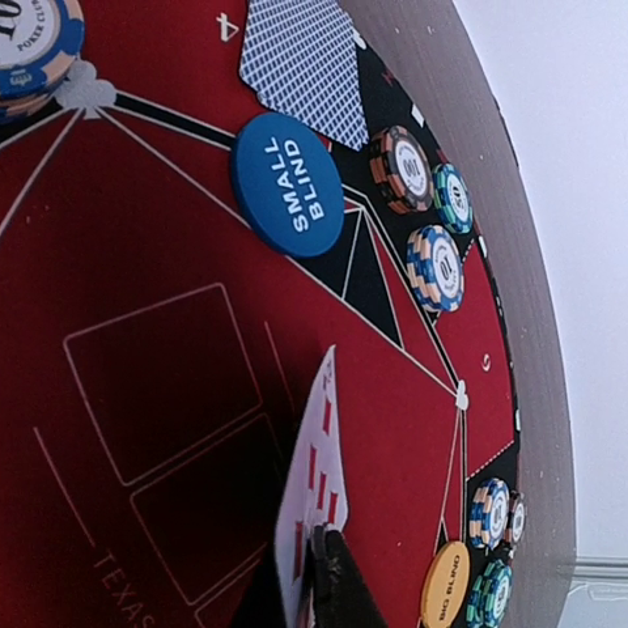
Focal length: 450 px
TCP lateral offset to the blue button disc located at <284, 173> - 0.7 centimetres left
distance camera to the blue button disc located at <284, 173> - 13.3 centimetres
